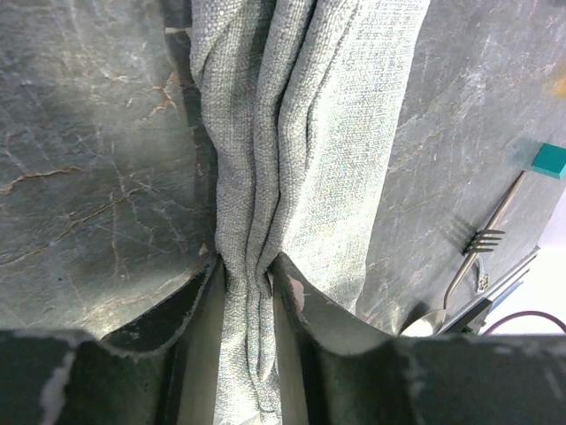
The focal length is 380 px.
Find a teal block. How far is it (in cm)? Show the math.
Pixel: (553, 159)
Opposite edges: (547, 175), (557, 146)
Apparent size = sqrt((557 - 547)^2 + (175 - 146)^2) = 31 px
Actual size ≈ 3.0 cm
Depth = focal length * actual size / apparent size = 380 * 3.0 / 31 = 36.8 cm
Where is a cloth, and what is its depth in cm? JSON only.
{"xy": [301, 62], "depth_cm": 10.9}
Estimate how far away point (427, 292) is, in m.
0.343
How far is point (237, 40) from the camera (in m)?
0.105
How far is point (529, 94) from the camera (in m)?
0.298
